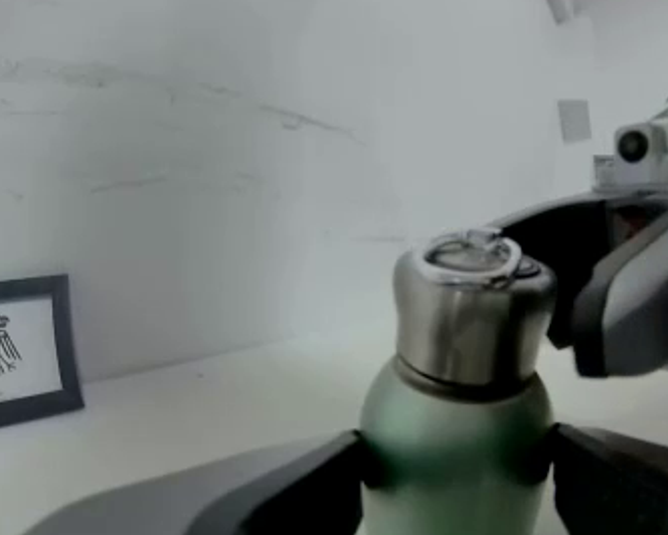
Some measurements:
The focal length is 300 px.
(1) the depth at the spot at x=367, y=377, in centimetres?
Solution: 30.2 centimetres from the camera.
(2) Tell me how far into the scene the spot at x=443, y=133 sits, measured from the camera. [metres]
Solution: Around 0.569 metres.
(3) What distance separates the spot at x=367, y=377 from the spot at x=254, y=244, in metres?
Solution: About 0.203 metres, straight-line.
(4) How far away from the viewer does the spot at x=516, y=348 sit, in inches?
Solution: Maybe 3.0 inches.
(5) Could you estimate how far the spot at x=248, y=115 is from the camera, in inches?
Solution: Roughly 14.0 inches.
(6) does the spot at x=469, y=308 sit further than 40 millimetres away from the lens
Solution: Yes.
